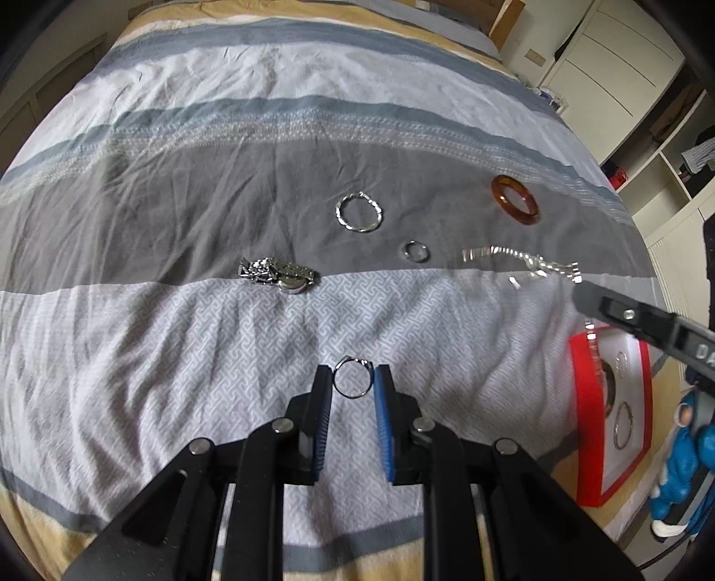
(1) Estimate the true distance between the silver watch at (279, 275) and the striped bedspread at (179, 358). [cm] Round it. Digits only.
Solution: 9
(2) Estimate the true distance between the point at (343, 188) and the point at (157, 198). [cm] Round it. Digits only.
Solution: 17
(3) Estimate the true distance between the point at (165, 275) and the point at (281, 366). [cm] Round it. Digits only.
Solution: 11
(4) Estimate the true distance between the point at (394, 456) and the point at (355, 114). [cm] Round it. Digits only.
Solution: 35
(5) State how much farther from the camera the silver watch at (279, 275) is than the striped bedspread at (179, 358). [cm] Round it. Digits only.
Solution: 4
(6) distance camera the point at (355, 114)
[cm] Round it. Digits only.
Solution: 28
